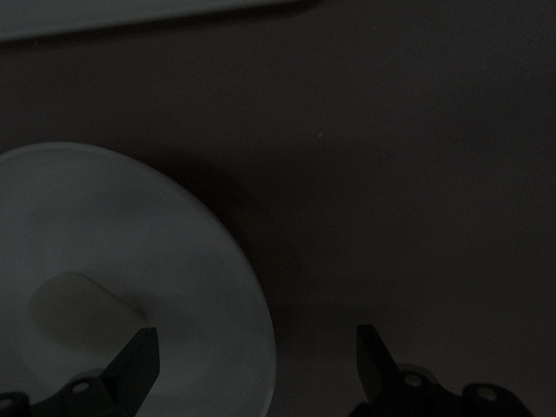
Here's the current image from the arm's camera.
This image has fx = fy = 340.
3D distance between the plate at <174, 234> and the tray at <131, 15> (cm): 10.1
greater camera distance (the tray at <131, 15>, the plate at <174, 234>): plate
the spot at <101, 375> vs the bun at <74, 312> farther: bun at <74, 312>
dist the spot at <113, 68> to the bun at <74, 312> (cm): 13.9
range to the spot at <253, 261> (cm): 17.3
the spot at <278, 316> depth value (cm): 17.9
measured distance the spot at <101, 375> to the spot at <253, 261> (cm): 8.2
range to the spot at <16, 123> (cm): 18.2
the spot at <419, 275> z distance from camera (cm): 15.6
